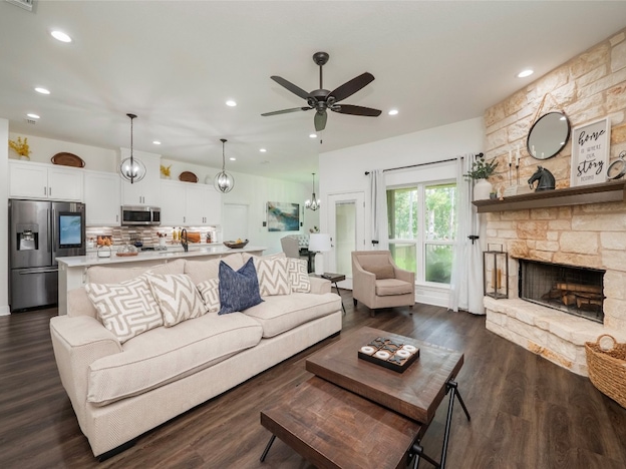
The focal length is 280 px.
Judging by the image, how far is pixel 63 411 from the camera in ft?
6.57

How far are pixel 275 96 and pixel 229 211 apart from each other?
15.9 feet

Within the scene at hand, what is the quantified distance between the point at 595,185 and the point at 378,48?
229 cm

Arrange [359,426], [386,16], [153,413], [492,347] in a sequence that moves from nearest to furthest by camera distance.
[359,426] → [153,413] → [386,16] → [492,347]

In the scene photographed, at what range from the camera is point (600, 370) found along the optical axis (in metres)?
2.22

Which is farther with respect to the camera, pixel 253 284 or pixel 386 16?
pixel 253 284

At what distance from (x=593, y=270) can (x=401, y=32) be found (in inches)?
114

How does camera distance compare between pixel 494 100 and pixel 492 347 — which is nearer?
pixel 492 347

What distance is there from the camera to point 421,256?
4956 millimetres

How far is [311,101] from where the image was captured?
2563 mm

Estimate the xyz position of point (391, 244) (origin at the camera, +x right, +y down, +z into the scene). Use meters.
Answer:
(1.51, 0.18, 5.30)

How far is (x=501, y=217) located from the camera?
3824 millimetres

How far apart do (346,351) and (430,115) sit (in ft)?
12.2

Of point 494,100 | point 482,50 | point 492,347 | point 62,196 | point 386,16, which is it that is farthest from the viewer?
point 62,196

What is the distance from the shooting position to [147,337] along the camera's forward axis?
2.03 m

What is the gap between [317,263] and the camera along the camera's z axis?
15.0ft

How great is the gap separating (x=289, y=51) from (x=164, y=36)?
1084mm

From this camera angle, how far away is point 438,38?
2436 millimetres

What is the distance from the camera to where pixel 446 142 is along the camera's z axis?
4.53 meters

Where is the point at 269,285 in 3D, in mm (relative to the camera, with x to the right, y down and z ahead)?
(-526, 610, 3322)

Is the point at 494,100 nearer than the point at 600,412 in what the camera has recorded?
No

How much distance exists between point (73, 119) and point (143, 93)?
1750 mm

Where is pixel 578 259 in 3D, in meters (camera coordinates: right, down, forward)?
(2.73, 0.25, 2.86)
